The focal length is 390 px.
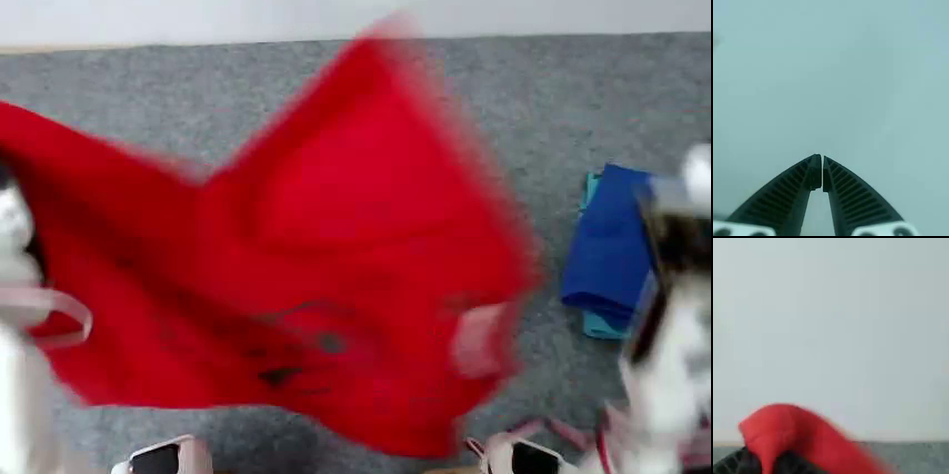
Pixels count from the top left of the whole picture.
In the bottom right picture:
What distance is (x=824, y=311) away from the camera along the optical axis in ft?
1.655

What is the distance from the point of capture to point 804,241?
1.537 feet

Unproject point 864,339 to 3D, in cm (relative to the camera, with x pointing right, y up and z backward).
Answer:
(4.4, 2.0, -51.6)

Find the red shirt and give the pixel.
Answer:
[798, 439]

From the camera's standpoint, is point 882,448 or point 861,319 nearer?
point 861,319

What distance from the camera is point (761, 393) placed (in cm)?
59.1

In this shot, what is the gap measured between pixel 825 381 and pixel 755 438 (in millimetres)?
433

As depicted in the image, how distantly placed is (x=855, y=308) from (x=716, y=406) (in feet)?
0.952

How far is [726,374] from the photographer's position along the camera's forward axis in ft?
1.920

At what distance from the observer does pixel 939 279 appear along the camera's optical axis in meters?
0.466

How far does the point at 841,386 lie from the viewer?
1.834 feet

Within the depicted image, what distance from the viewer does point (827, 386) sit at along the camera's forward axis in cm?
56.3

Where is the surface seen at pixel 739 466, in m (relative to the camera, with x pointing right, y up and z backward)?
(-0.027, -0.033, -0.112)

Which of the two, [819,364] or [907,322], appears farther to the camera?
[819,364]

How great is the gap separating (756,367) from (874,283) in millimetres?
211

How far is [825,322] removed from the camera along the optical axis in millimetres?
511

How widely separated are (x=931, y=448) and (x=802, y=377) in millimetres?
209
